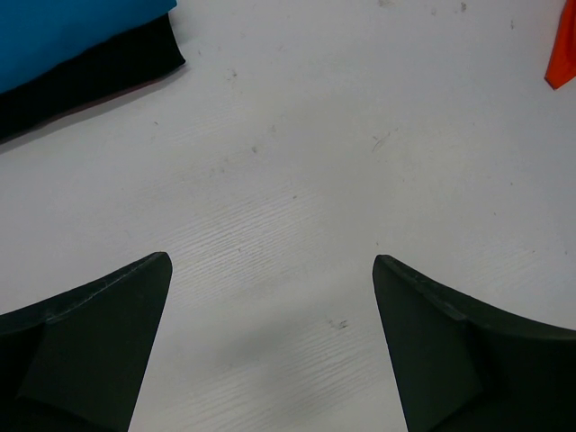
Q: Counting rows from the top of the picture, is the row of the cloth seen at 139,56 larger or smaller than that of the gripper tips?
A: The row number is smaller for the cloth seen at 139,56.
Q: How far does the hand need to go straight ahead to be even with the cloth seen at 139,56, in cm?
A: Close to 24.1 cm.
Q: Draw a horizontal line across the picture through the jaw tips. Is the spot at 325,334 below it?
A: Yes.
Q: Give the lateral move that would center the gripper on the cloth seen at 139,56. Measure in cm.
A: Probably 13.0 cm left.
